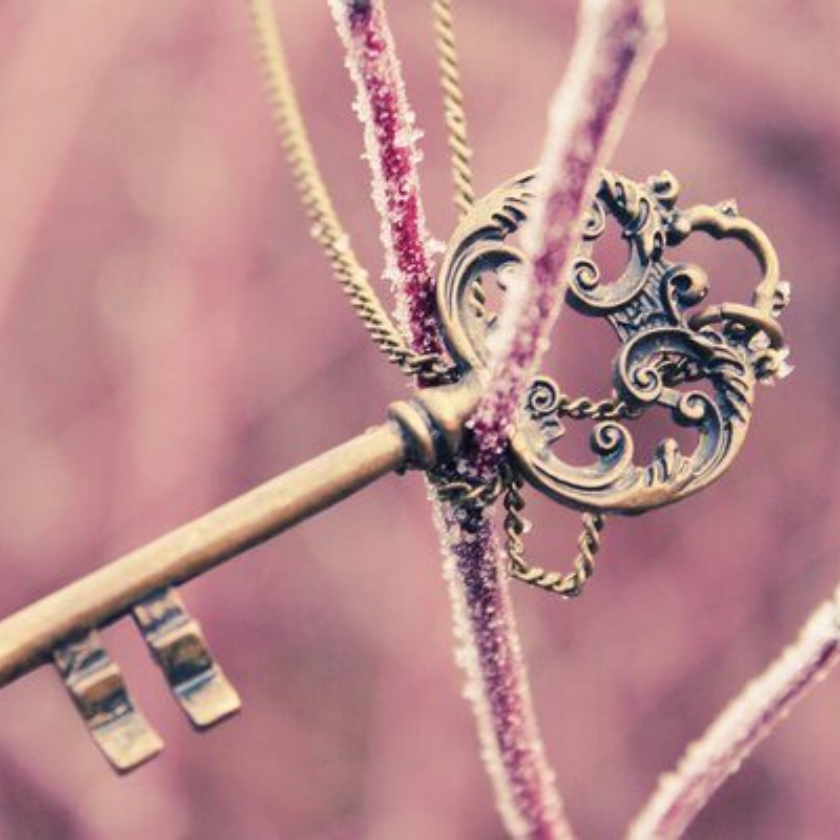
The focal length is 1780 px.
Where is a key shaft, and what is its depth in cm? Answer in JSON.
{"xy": [223, 534], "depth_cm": 13.5}
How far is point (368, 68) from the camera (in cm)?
14.4
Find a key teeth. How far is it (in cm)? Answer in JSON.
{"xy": [106, 702], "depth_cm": 14.1}
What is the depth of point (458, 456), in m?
0.141
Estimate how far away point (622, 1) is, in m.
0.123
